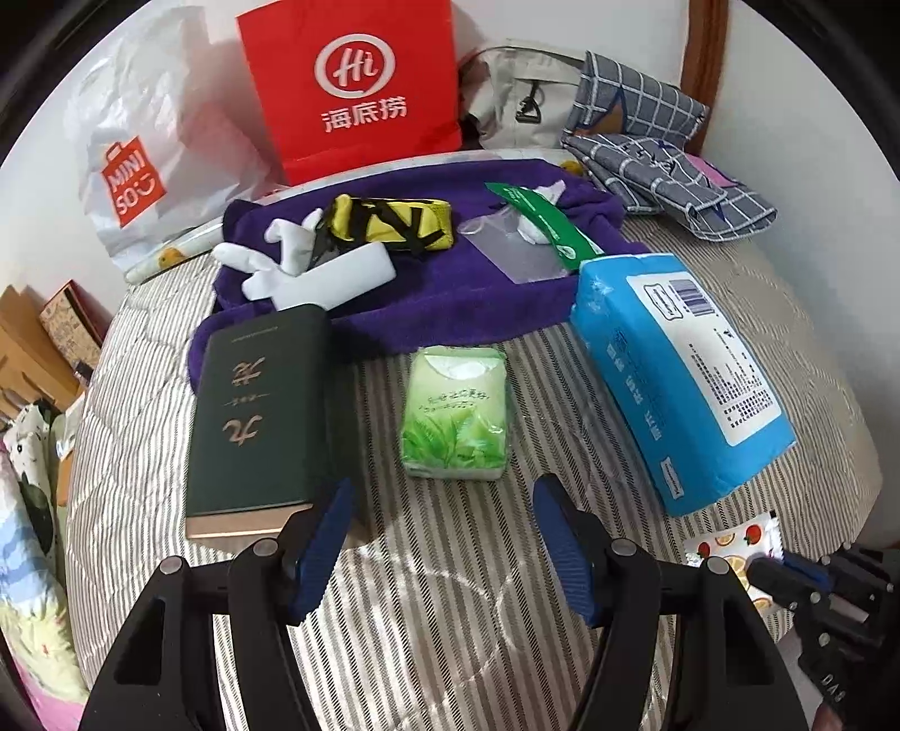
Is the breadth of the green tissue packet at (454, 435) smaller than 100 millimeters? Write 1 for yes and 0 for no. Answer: 1
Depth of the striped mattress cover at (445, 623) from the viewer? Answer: 147 millimeters
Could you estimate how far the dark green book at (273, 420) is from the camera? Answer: 137 millimeters
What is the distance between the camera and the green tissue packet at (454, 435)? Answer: 177 millimeters
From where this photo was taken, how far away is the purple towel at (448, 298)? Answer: 201 millimeters
